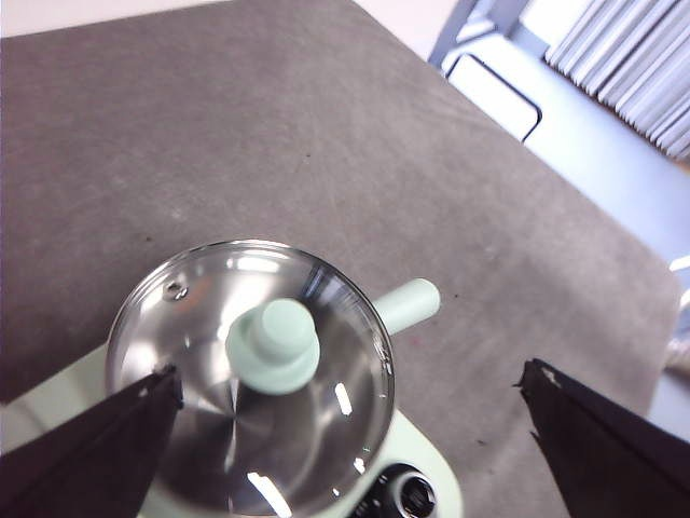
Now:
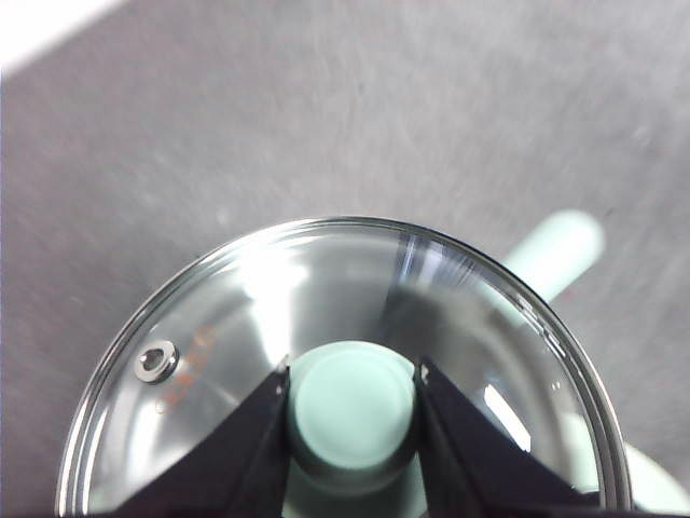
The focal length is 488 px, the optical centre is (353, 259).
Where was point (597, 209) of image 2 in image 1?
[449, 292]
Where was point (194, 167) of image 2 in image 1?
[163, 170]
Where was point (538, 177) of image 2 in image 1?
[416, 258]
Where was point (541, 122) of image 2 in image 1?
[428, 222]
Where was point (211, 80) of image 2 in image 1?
[193, 108]
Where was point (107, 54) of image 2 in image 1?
[110, 57]
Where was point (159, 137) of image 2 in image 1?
[139, 137]
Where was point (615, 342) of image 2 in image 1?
[437, 381]
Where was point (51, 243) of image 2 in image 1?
[25, 190]
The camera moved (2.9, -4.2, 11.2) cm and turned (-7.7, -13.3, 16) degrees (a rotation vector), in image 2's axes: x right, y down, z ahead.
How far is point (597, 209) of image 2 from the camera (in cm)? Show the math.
Match in image 1: (449, 292)
Lens distortion: small
Without the rotation = (449, 292) rotated by (7.7, 13.3, -16) degrees = (570, 180)
Shift in y = 180 − 209 = -29 px
Pixels from centre = 180 − 259 = -79 px
Depth = (focal length × move down − pixels from centre × move ahead) / shift = (488 × (-4.2) − (-79) × 11.2) / (-29) = (-2049.6 − (-884.8)) / (-29) = -1164.8 / (-29) = 40.2 cm
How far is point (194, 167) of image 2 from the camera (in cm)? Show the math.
Match in image 1: (163, 170)
Lens distortion: small
Without the rotation = (163, 170) rotated by (7.7, 13.3, -16) degrees = (255, 148)
Shift in x = 255 − 194 = 61 px
Pixels from centre = 255 − 353 = -98 px
Depth = (focal length × move right − pixels from centre × move ahead) / shift = (488 × 2.9 − (-98) × 11.2) / 61 = (1415.2 − (-1097.6)) / 61 = 2512.8 / 61 = 41.2 cm
